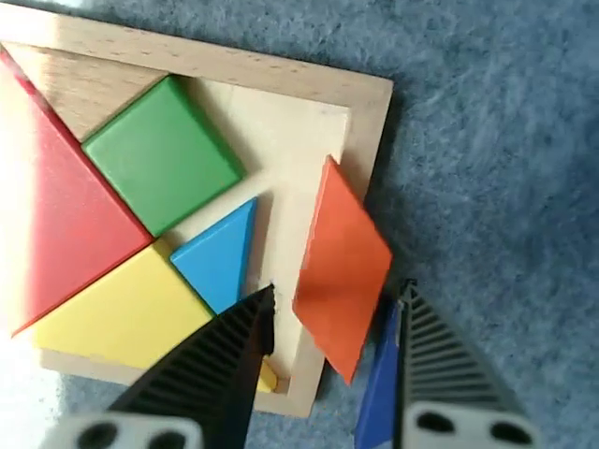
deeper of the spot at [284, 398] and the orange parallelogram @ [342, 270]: The spot at [284, 398].
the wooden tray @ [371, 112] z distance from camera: 11.6 centimetres.
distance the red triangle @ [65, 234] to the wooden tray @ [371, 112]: 10.1 centimetres.
